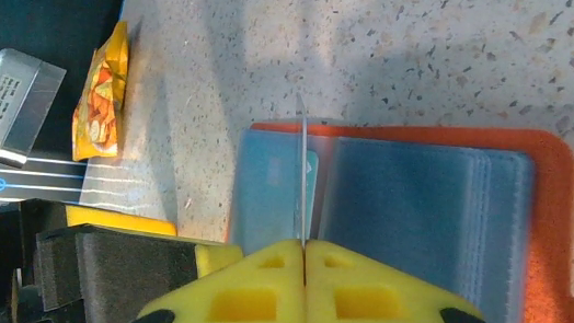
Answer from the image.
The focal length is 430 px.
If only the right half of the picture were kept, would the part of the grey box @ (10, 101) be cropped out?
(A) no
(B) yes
B
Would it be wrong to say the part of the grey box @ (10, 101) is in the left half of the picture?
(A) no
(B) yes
A
